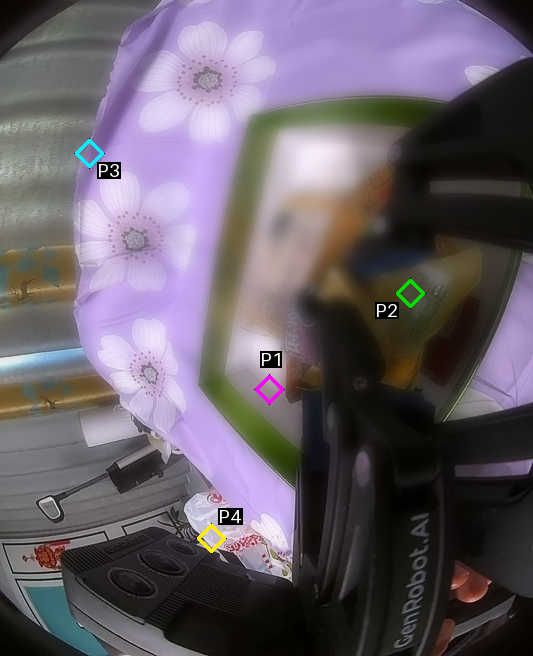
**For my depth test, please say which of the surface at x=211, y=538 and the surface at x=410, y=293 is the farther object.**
The surface at x=211, y=538.

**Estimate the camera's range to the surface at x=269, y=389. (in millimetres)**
272 mm.

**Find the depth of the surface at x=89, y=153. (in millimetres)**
240 mm.

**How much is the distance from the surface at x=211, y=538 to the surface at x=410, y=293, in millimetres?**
810 mm.

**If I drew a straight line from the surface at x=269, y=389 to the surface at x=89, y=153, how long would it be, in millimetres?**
431 mm.

